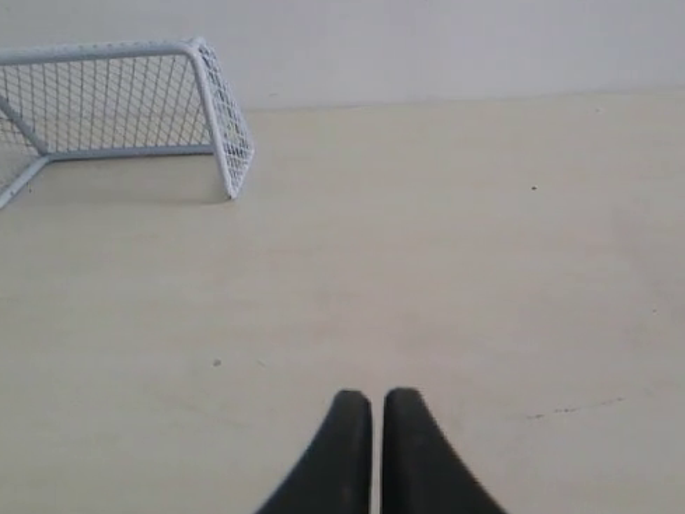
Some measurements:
Give a pixel on the goal, and its distance along the optical axis in cm.
Answer:
x=97, y=108, 66.1 centimetres
Depth to pixel x=507, y=412, please. (in cm) Number only.
Answer:
33.1
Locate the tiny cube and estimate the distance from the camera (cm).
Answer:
not found
